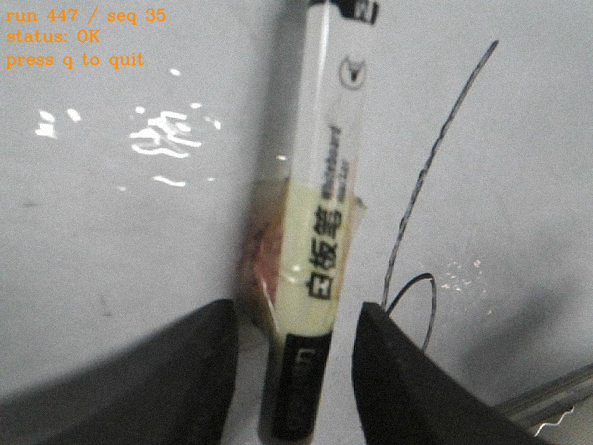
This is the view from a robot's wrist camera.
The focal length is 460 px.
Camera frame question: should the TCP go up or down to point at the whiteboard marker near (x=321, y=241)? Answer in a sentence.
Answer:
Per the wrist feed, pointing the jaws at the whiteboard marker near (x=321, y=241) needs a move up.
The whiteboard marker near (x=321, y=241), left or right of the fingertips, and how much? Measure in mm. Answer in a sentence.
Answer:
Laterally, the whiteboard marker near (x=321, y=241) lies away from the gripper tips by 6 mm right.
